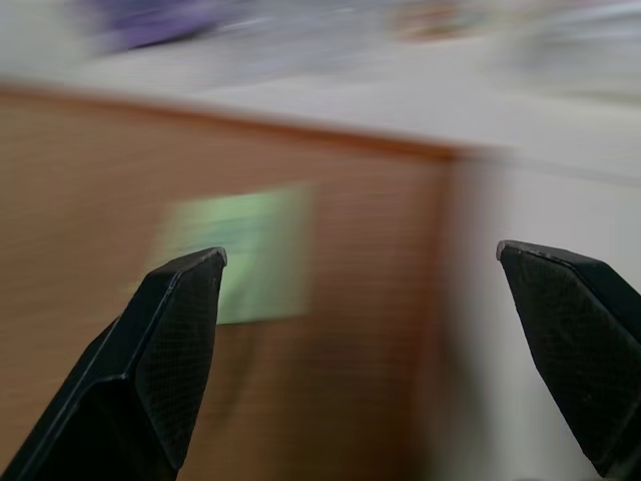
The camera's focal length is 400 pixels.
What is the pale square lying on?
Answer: the brown surface
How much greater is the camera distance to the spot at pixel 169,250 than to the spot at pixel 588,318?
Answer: around 11.1 cm
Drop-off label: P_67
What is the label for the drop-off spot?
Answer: P_67
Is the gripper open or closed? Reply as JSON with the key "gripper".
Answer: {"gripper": "open"}
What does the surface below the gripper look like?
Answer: It is a brown, wood-like surface with a white area beside it, all blurred.
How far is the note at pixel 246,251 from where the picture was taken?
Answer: around 17.5 cm
